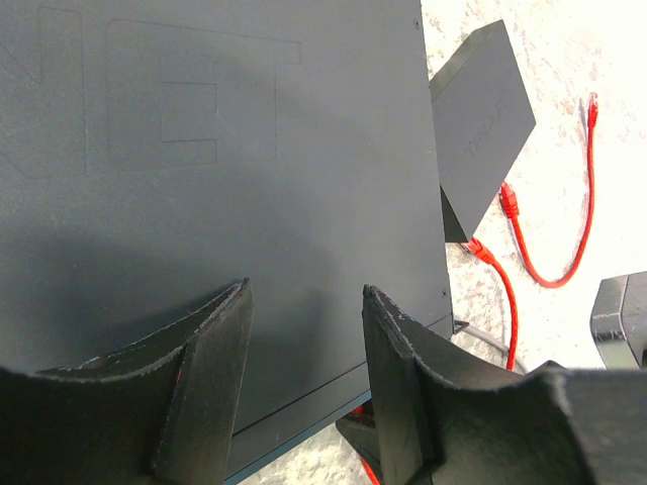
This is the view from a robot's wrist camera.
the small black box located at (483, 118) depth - 299 millimeters
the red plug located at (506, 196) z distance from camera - 363 millimeters
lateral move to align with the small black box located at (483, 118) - 126 millimeters to the right
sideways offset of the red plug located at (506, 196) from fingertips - 174 millimeters to the right
